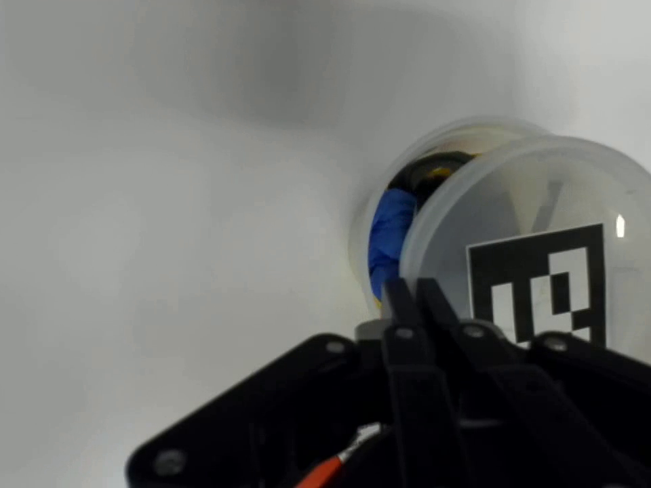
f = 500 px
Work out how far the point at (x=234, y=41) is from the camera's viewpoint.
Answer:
about 10.3 in
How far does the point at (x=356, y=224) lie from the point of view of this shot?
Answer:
about 10.9 in
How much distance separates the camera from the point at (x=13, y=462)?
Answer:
about 9.7 in
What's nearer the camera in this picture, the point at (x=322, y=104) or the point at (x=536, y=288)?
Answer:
the point at (x=536, y=288)
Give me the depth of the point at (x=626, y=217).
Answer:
about 7.7 in
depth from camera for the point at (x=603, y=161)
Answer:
about 7.4 in
